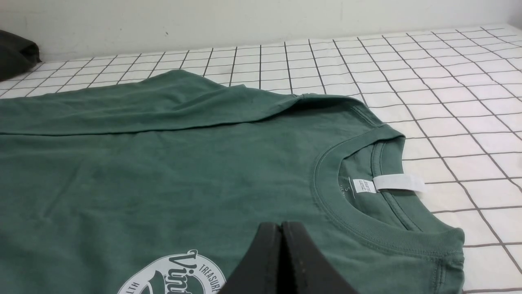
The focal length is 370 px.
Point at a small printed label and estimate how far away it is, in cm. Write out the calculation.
Pixel: (363, 186)
Endpoints: (354, 186), (374, 186)
Apparent size = 374 − 354 = 20 px
Real size ≈ 1.9 cm
Depth = focal length × real size ÷ apparent size = 370 × 1.9 ÷ 20 = 35.1 cm
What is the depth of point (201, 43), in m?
0.75
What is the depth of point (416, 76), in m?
0.57
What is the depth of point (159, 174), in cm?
40.0
